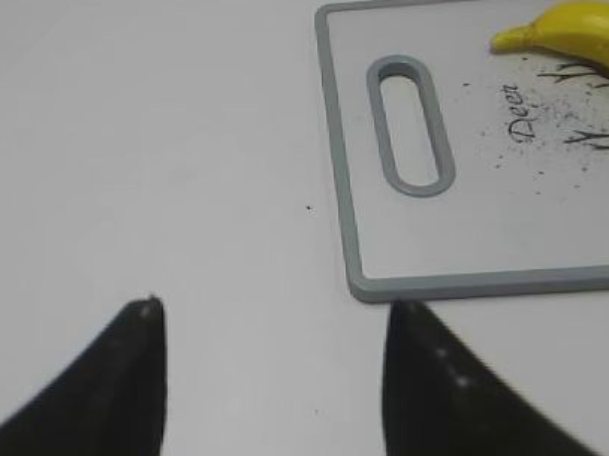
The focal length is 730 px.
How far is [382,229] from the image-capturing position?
0.39 meters

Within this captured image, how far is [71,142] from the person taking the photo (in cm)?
43.9

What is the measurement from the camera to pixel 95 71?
1.554 feet

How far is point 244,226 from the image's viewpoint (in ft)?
1.32

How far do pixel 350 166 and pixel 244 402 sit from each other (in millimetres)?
145

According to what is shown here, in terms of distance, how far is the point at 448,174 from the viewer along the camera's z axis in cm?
41.1

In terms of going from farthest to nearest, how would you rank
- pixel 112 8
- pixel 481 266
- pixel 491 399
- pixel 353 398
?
pixel 112 8
pixel 481 266
pixel 353 398
pixel 491 399

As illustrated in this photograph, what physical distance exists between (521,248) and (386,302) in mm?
75

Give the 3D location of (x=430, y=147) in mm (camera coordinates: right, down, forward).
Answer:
(72, -47, 426)

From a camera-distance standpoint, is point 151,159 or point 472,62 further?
point 472,62

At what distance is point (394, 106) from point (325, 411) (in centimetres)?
19.1

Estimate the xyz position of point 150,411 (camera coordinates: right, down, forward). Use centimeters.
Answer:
(-2.2, 2.6, 10.7)

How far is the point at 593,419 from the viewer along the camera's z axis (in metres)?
0.34

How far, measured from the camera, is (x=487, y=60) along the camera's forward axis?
46.0cm

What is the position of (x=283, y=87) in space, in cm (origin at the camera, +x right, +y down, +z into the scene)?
(-1.3, -8.9, 46.0)

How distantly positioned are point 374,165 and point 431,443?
329 millimetres

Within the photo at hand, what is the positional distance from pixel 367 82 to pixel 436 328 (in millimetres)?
360

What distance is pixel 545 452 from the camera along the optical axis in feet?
0.26

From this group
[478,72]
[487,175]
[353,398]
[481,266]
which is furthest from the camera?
[478,72]

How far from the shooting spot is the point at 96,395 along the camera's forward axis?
3.45 inches

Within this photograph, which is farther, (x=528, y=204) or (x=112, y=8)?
(x=112, y=8)

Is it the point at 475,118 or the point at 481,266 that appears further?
the point at 475,118

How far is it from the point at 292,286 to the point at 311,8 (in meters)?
0.22
